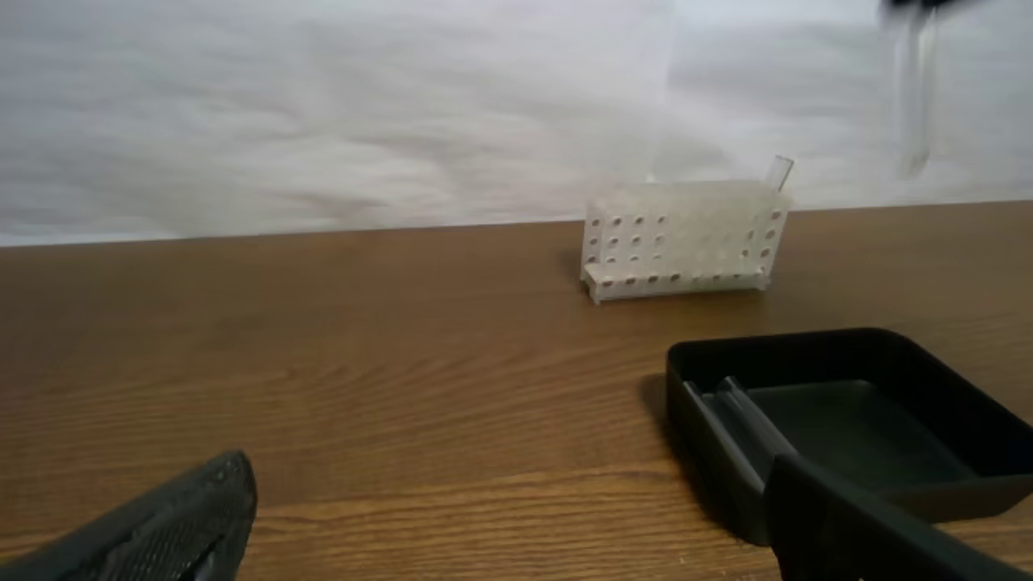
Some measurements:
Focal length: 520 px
How wide should I open the fingers to get around the white perforated plastic rack at (680,236)?
Answer: ~0.104 meters.
real length of the white perforated plastic rack at (680,236)?
Answer: ~0.189 meters.
i need the depth for the white perforated plastic rack at (680,236)
Answer: ~0.473 meters.
